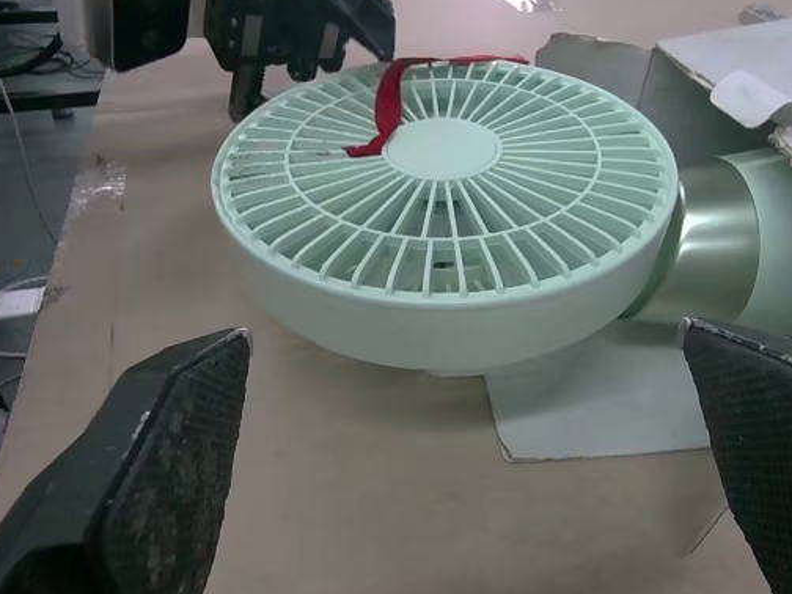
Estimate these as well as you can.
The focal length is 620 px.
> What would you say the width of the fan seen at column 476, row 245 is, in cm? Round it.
~12 centimetres.
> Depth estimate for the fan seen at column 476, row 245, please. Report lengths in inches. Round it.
~6 inches.
